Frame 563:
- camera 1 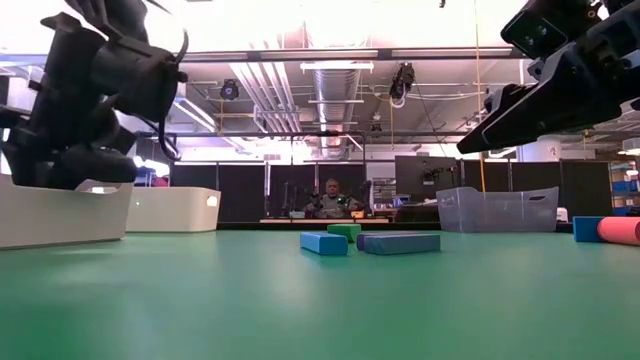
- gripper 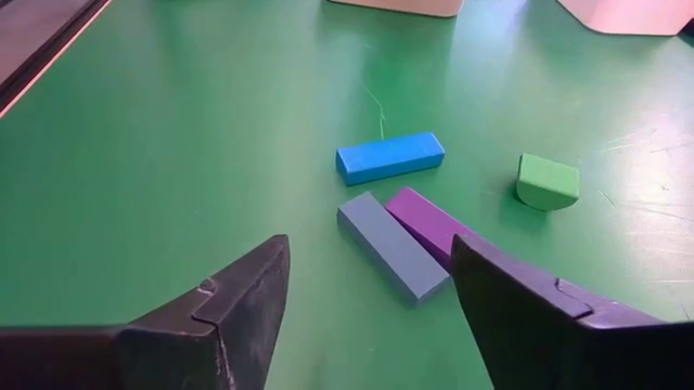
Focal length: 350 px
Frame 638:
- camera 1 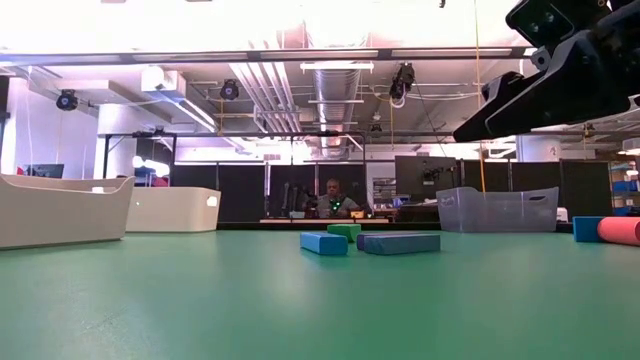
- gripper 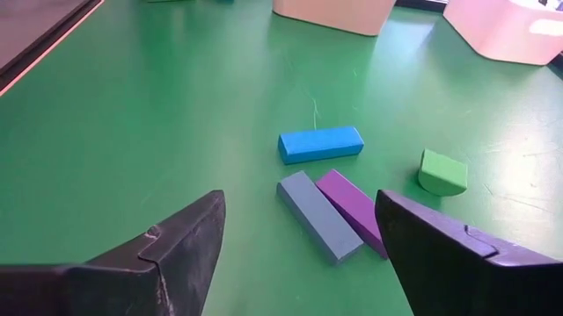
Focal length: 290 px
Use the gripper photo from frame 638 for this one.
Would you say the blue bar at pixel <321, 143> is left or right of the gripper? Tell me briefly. Right, judging by the image.
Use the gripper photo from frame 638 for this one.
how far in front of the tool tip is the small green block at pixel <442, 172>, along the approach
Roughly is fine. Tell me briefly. About 13 cm along the axis.
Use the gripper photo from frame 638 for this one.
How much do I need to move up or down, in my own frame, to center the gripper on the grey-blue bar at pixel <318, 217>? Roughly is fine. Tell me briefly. Estimate: 6 cm down.
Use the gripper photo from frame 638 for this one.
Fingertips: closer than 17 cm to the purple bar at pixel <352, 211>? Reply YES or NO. YES
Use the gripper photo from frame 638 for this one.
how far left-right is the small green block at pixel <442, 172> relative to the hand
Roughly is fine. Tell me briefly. 13 cm right, approximately.
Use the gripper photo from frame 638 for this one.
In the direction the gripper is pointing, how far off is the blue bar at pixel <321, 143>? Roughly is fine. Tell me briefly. Approximately 15 cm.
